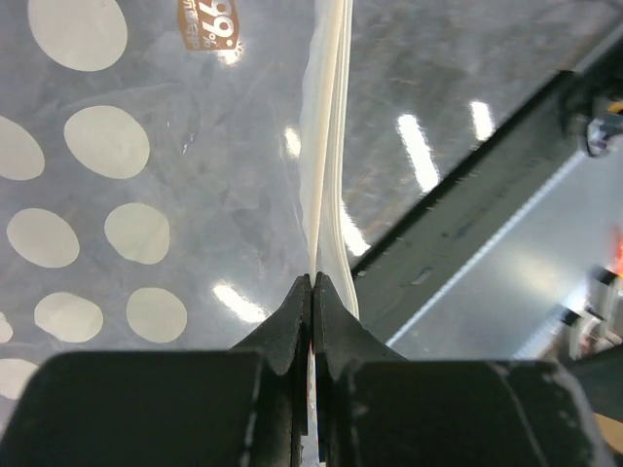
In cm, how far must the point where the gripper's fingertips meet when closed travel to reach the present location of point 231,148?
11.8

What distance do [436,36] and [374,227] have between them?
0.15m

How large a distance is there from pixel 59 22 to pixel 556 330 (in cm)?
86.7

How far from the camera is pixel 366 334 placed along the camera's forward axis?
0.09 m

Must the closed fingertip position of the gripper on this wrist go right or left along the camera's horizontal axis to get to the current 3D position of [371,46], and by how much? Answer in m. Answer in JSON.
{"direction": "right", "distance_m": 0.037}

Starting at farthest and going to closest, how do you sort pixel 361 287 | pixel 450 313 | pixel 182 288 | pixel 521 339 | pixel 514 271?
pixel 521 339, pixel 514 271, pixel 450 313, pixel 361 287, pixel 182 288

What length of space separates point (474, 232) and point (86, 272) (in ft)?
1.20

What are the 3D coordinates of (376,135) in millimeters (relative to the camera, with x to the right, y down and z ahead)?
(44, -74, 285)

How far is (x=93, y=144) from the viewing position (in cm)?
19.1

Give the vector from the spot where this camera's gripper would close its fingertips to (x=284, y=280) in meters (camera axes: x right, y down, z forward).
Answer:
(-0.024, 0.017, 0.150)

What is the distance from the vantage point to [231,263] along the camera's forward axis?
267 mm

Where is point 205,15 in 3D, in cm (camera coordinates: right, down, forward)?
(-5.6, -11.1, 19.1)

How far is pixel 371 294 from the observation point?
368 millimetres

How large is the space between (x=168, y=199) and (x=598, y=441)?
22.6 cm

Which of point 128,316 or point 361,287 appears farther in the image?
point 361,287

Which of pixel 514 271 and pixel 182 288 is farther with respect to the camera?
pixel 514 271

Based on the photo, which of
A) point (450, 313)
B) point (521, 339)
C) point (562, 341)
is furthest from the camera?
point (562, 341)

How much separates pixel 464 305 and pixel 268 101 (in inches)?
14.77

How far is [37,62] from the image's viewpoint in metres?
0.17

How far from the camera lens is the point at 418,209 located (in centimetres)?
35.2

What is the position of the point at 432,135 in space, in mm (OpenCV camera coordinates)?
(96, -83, 317)

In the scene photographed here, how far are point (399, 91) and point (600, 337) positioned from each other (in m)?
0.83

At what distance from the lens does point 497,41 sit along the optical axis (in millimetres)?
307

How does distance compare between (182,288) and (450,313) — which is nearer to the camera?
(182,288)

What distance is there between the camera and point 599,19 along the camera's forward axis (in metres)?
0.37

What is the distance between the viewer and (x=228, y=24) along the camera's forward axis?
0.20 m

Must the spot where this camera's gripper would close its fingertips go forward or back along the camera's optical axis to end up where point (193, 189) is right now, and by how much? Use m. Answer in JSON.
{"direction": "forward", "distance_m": 0.079}
